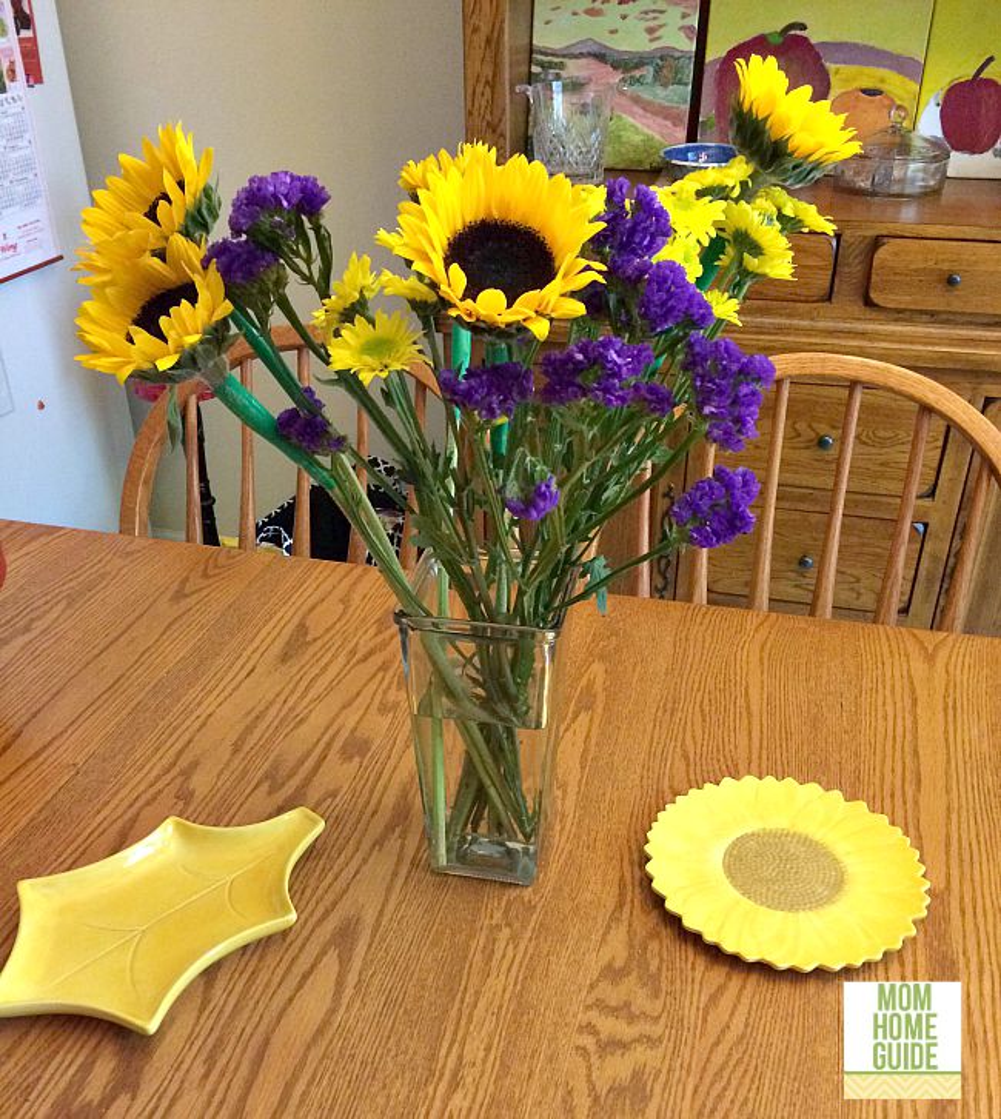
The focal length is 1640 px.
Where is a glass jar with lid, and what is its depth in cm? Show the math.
Location: (897, 162)
Edge pixels: (835, 174), (949, 153)
Apparent span = √((949 - 835)² + (174 - 153)²) = 116 px
Physical span ≈ 15.0 cm
Distance from the camera = focal length × physical span / apparent span = 1640 × 15.0 / 116 = 212.1 cm
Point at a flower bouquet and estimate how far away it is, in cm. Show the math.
Location: (498, 404)
Edge pixels: (177, 126), (535, 871)
Apparent span = √((535 - 177)² + (871 - 126)²) = 827 px
Physical span ≈ 46.2 cm
Distance from the camera = focal length × physical span / apparent span = 1640 × 46.2 / 827 = 91.6 cm
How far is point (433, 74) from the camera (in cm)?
238.2
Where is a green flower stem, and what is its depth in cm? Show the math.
Location: (384, 559)
Edge pixels: (231, 374), (527, 822)
Apparent span = √((527 - 231)² + (822 - 374)²) = 537 px
Physical span ≈ 32.2 cm
Distance from the camera = focal length × physical span / apparent span = 1640 × 32.2 / 537 = 98.3 cm
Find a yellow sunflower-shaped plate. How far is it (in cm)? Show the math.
Location: (787, 873)
Edge pixels: (649, 839), (926, 907)
Apparent span = √((926 - 649)² + (907 - 839)²) = 285 px
Physical span ≈ 19.1 cm
Distance from the camera = focal length × physical span / apparent span = 1640 × 19.1 / 285 = 109.9 cm
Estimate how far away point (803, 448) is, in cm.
217.9
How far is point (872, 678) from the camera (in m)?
1.305
